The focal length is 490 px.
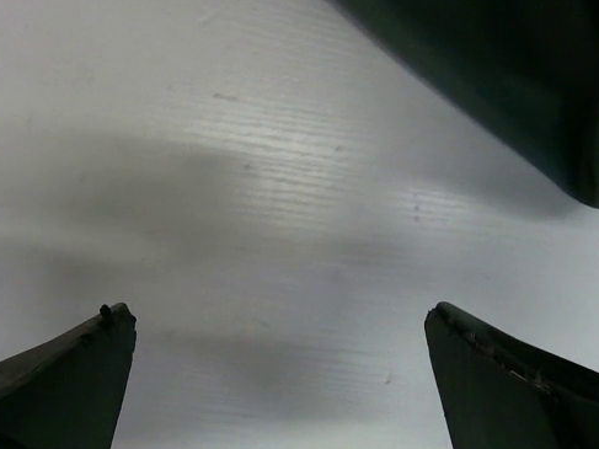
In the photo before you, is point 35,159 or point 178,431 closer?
point 35,159

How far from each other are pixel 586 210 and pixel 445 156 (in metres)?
0.078

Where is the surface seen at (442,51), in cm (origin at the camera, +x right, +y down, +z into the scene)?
(6.2, -7.5, 21.4)

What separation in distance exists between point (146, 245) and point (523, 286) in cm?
17.8

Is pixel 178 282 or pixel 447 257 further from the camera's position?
pixel 447 257

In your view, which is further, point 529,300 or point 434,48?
point 529,300

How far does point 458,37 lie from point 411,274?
0.107 metres

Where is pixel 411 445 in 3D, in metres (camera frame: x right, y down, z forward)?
(0.054, 0.108, 0.234)

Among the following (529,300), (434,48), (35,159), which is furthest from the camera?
(529,300)

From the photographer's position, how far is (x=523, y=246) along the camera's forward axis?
0.771 feet

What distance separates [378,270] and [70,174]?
139 millimetres

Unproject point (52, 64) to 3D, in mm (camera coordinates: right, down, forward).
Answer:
(-99, -64, 191)

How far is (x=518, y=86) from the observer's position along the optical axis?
0.726ft

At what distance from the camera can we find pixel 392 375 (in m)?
0.229

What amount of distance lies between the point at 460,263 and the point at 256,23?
141mm

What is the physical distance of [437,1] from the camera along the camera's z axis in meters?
0.210

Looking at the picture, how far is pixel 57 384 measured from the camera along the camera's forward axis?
9.6 cm

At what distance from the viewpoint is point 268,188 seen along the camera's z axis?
211mm

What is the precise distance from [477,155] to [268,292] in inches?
4.53

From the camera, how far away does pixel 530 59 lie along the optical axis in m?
0.220

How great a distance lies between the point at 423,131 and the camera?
0.221m

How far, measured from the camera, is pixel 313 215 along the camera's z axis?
215 millimetres

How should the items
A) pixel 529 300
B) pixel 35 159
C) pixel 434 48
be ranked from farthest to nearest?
pixel 529 300, pixel 434 48, pixel 35 159
